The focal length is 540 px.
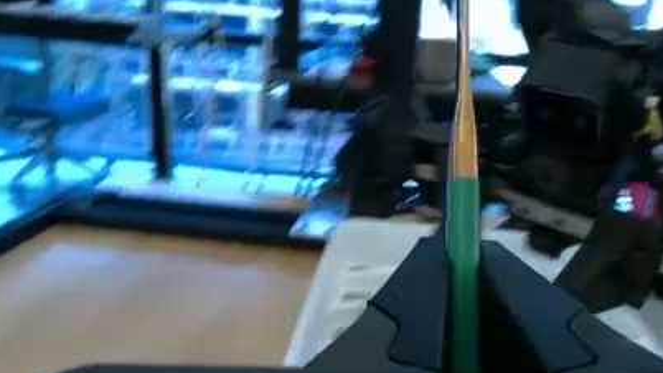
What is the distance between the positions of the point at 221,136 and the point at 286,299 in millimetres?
2707

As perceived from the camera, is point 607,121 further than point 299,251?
No

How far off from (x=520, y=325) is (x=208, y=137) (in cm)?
317.1

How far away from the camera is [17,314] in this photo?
0.481 m

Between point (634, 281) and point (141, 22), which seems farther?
point (141, 22)

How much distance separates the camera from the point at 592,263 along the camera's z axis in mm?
241

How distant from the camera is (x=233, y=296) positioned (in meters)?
0.517

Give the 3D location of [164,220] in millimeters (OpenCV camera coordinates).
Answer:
(-191, 38, 646)

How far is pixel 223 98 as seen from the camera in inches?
121.15

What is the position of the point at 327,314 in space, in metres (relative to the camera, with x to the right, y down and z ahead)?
(-0.002, 0.104, 0.444)

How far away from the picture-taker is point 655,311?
499 millimetres

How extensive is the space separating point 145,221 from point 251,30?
267.3cm

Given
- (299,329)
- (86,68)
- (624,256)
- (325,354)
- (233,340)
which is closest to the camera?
(325,354)

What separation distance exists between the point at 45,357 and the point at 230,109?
2.737 metres

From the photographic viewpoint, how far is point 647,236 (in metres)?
0.234

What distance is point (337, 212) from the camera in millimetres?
664

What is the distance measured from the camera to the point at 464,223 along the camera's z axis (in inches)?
3.64

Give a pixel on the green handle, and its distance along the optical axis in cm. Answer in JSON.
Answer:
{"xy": [464, 297], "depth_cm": 8.7}
